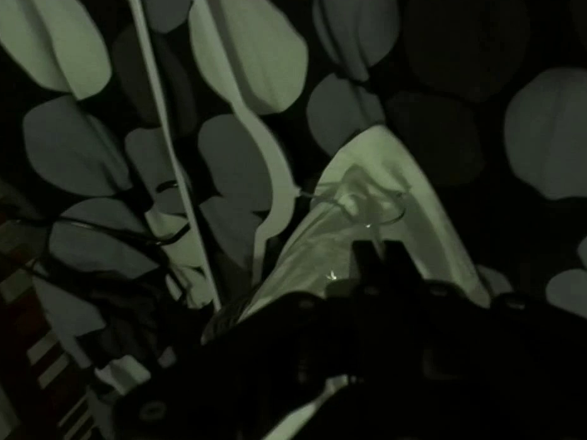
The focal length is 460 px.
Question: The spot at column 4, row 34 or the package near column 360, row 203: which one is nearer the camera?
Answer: The package near column 360, row 203, by the look of it.

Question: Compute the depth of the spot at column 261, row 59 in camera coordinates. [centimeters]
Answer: Roughly 33.0 centimeters.

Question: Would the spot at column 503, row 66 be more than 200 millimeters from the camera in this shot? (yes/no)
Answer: Yes

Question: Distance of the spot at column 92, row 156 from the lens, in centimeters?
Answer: Estimated at 46.3 centimeters.

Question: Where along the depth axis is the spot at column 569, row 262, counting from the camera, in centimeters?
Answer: Estimated at 32.3 centimeters.

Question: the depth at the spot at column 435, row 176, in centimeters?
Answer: Its depth is about 33.0 centimeters.

